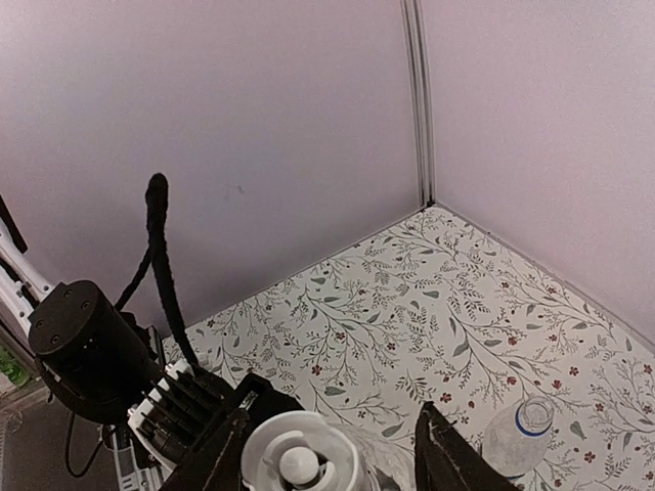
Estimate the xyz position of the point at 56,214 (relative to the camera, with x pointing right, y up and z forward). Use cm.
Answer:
(-47.4, 5.1, 47.9)

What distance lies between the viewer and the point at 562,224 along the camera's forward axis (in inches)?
21.16

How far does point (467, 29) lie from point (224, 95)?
458mm

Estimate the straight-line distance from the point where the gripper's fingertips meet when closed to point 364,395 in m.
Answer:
0.43

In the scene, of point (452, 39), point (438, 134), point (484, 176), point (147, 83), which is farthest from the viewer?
point (438, 134)

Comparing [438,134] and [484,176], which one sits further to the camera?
[438,134]

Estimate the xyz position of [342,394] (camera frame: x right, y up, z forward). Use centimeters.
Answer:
(2.0, -22.7, 49.3)

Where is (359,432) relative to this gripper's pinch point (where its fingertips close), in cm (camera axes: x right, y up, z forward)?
(4.2, -21.1, 34.5)

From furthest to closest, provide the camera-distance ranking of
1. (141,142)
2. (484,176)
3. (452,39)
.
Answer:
(484,176), (452,39), (141,142)

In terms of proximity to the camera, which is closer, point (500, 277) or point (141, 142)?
point (141, 142)

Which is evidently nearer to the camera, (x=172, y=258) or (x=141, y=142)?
(x=141, y=142)

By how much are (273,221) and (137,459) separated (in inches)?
20.52

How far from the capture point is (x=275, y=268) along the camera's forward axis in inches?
30.15

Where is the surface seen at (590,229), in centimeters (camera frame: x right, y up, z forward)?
(44.8, 2.4, 48.4)

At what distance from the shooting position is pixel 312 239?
30.71 inches

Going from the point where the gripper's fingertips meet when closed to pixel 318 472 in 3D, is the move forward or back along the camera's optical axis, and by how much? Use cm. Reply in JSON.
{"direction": "back", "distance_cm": 2.1}

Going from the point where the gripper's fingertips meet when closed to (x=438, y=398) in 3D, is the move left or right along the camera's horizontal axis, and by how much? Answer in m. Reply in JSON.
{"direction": "right", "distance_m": 0.158}

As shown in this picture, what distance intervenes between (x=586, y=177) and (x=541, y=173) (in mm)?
94

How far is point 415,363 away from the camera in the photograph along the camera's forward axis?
512 mm

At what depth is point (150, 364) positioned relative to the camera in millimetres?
196

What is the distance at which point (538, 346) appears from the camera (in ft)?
1.57

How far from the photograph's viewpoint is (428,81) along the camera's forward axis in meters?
0.69

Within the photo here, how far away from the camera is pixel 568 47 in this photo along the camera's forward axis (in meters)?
0.38

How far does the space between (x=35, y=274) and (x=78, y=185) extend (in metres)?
0.32

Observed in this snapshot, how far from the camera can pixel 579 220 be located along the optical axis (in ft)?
1.64

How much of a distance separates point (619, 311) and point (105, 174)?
3.054ft

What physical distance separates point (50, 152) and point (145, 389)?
483 millimetres
